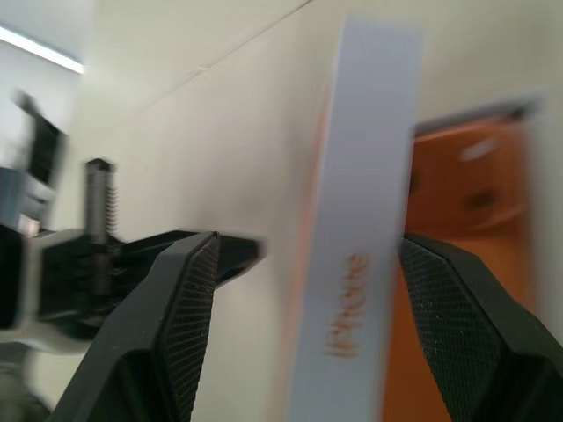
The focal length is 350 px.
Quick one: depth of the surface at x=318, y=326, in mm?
~88 millimeters
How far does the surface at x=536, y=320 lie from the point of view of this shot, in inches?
~2.4 inches
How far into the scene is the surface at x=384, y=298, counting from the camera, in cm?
~9.0 centimeters
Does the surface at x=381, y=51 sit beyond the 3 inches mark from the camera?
Yes
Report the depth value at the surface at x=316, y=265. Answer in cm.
~9.0 centimeters
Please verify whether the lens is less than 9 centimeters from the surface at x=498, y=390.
Yes
